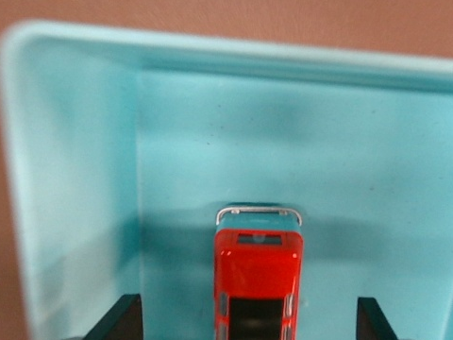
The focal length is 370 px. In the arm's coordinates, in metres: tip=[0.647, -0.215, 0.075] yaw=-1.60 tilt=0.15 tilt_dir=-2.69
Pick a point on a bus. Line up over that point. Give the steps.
Bus: at (257, 313)
Where the gripper would land: (252, 283)
Offset right in the image ≈ 0.001 m
Offset up in the image ≈ -0.016 m
Image right, in the arm's axes = (cos(yaw), sin(yaw)) = (cos(-1.60), sin(-1.60)) = (-0.029, -1.000)
Image up, in the arm's axes = (-sin(yaw), cos(yaw)) = (1.000, -0.029)
Move = offset right * image right + offset up * image up = 0.001 * (-0.029, -1.000) + (-0.016) * (1.000, -0.029) = (-0.016, -0.001) m
Target = tip + move = (0.647, -0.215) + (-0.016, -0.001) = (0.631, -0.216) m
Distance to move = sqrt((-0.016)^2 + (-0.001)^2) = 0.016 m
Lined up before the move (within 0.02 m)? 0.016 < 0.02, so yes
